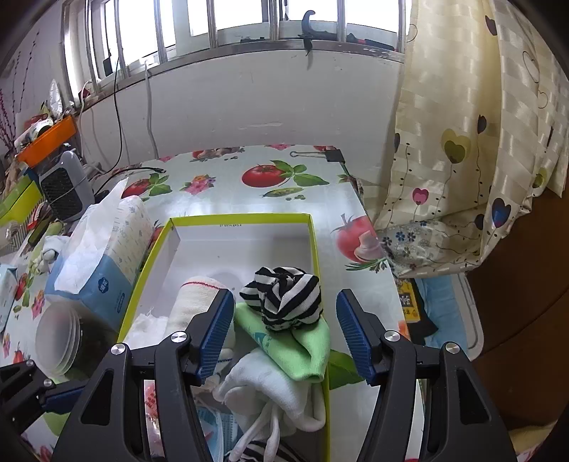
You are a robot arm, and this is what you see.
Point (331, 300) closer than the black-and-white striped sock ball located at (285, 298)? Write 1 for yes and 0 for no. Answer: 0
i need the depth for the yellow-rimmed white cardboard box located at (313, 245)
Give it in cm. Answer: 18.4 cm
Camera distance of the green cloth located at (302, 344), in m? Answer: 0.111 m
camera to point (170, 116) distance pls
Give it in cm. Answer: 44.4 cm
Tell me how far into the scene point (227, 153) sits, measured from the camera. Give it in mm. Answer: 388 mm
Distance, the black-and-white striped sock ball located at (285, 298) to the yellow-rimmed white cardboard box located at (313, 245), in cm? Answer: 7.6 cm
